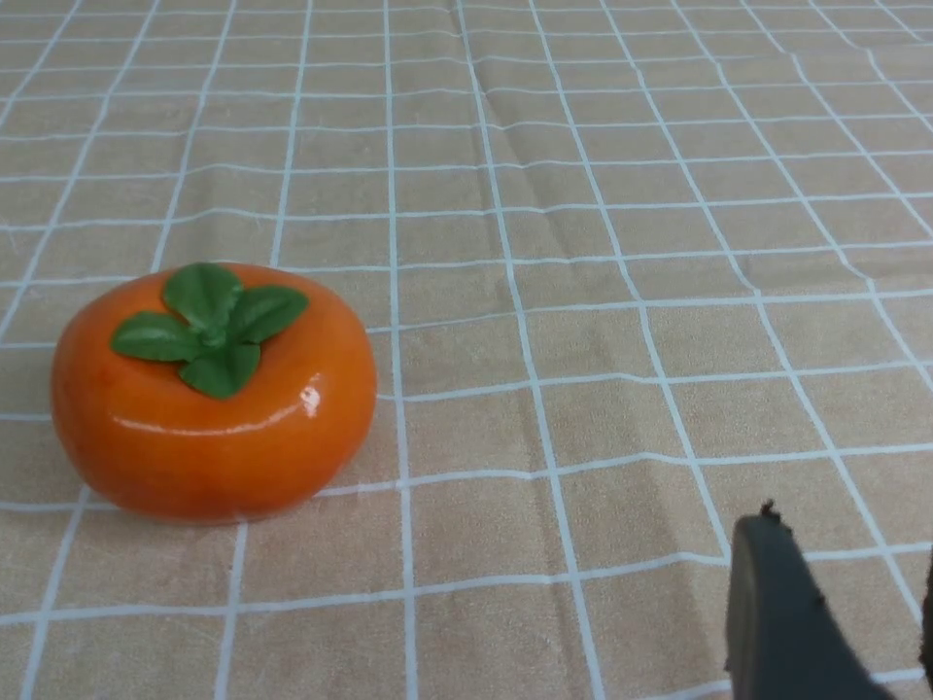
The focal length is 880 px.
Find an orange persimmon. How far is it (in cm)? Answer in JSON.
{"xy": [214, 367], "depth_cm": 23.3}
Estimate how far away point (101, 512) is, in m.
0.261
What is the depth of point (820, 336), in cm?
33.4
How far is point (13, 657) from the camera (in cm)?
22.7
